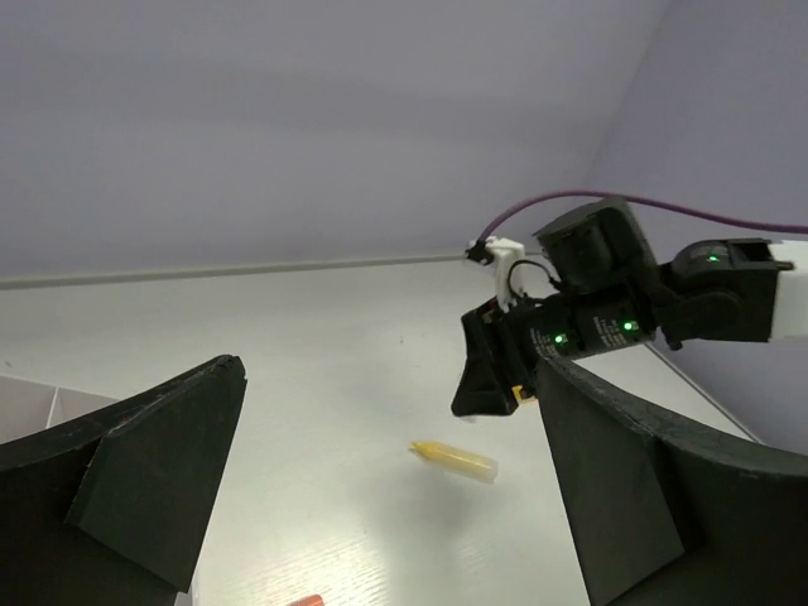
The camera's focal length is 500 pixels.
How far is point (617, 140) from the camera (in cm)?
96.9
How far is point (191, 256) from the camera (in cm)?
74.4
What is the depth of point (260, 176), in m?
0.72
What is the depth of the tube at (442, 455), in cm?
58.2
